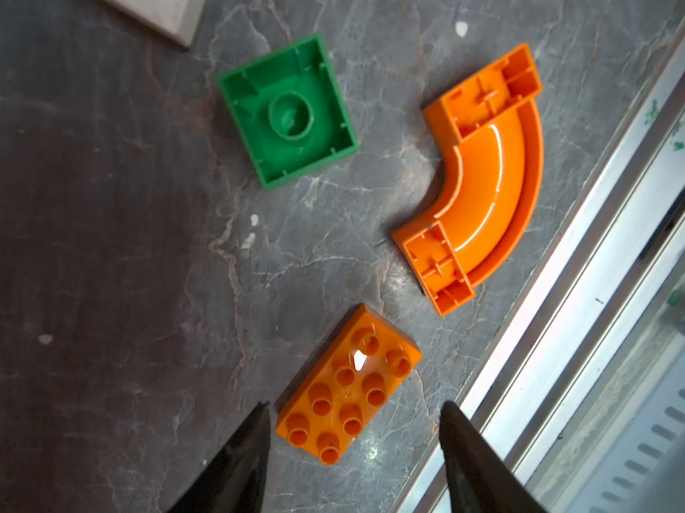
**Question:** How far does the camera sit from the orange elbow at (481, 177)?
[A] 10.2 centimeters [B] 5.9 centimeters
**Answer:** [A]

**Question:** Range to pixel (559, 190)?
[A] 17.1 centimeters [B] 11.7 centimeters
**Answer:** [B]

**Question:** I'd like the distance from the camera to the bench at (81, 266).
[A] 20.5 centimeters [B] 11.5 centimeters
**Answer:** [B]

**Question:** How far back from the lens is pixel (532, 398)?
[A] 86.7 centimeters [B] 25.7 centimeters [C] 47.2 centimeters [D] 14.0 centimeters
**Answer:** [D]

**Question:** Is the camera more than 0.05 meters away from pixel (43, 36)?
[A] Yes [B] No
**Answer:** [A]

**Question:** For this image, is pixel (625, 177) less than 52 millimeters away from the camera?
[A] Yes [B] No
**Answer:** [B]

